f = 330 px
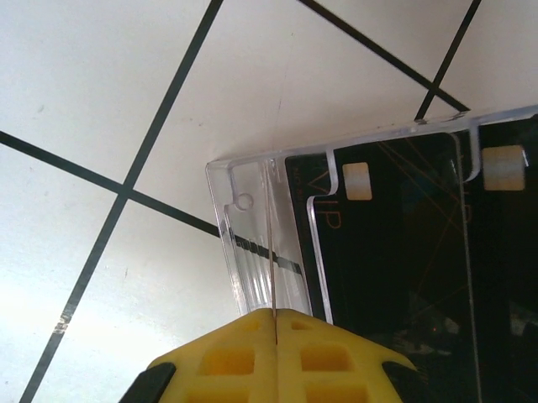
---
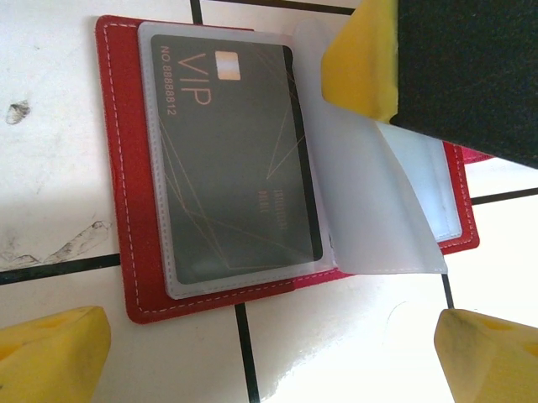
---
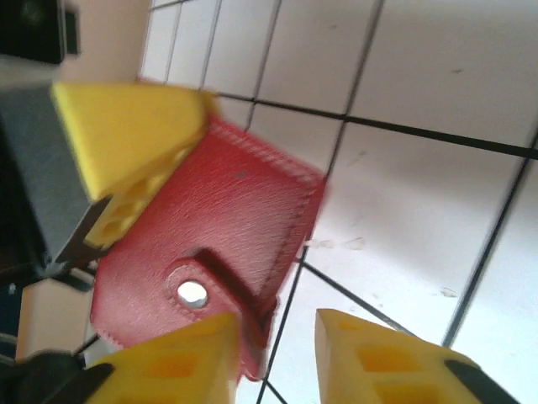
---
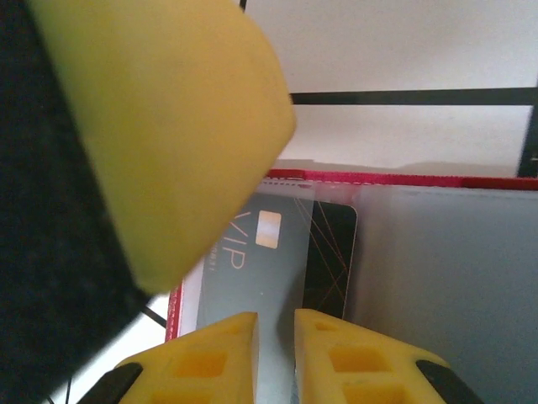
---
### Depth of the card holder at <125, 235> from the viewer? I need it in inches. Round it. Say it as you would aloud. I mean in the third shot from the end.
Four inches

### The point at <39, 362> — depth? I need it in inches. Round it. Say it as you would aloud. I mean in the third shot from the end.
Three inches

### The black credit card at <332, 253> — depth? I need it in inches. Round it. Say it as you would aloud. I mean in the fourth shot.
Four inches

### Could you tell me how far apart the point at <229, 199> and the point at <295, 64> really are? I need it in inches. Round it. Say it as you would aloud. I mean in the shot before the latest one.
Seven inches

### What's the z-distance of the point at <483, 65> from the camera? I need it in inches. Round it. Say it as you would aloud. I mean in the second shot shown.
Three inches

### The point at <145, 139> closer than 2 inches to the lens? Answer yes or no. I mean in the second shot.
No

